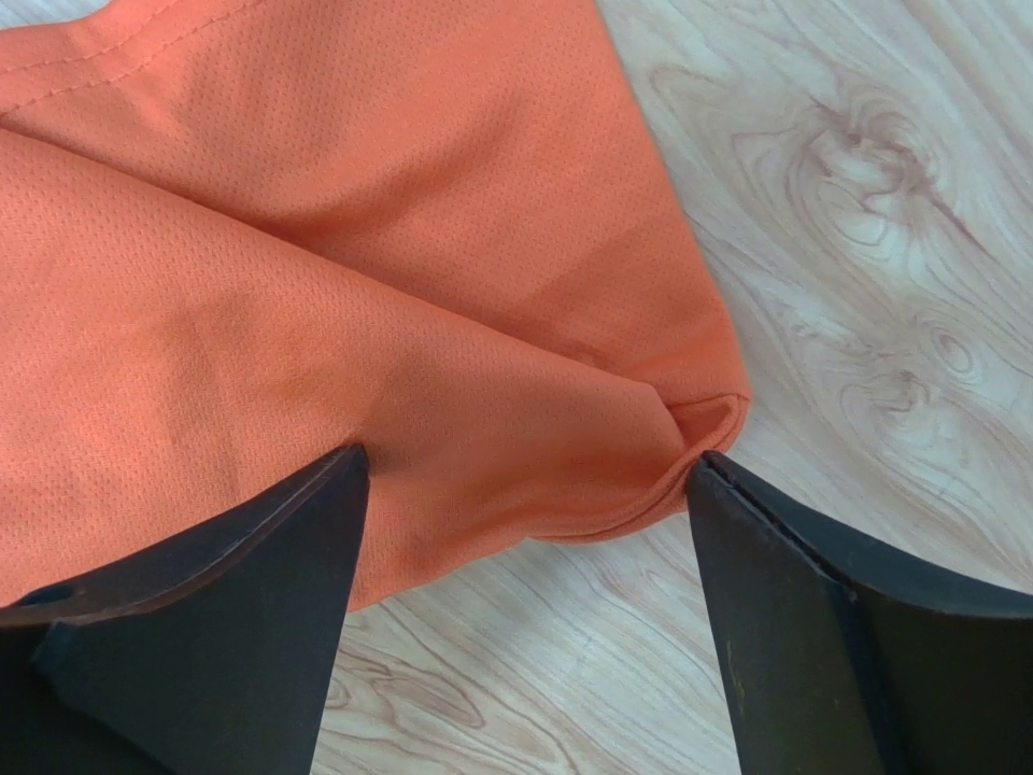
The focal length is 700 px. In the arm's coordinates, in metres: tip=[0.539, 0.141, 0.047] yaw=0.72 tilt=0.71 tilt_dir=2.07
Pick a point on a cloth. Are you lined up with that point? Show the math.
Cloth: at (265, 229)
Going straight down, the gripper lands at: (515, 449)
Gap right in the picture ~ -0.054 m
Gap up in the picture ~ 0.051 m
Picture right, in the arm's axes = (cos(yaw), sin(yaw)) = (cos(0.72), sin(0.72)) = (0.752, 0.659)
Picture up, in the arm's axes = (-sin(yaw), cos(yaw)) = (-0.659, 0.752)
Move = gap right * picture right + gap up * picture up = -0.054 * (0.752, 0.659) + 0.051 * (-0.659, 0.752) = (-0.074, 0.003) m
New position = tip + move = (0.539, 0.141) + (-0.074, 0.003) = (0.465, 0.144) m
Distance to move = sqrt((-0.074)**2 + 0.003**2) = 0.074 m
Lined up (within 0.02 m)? 0.074 >= 0.02, so no
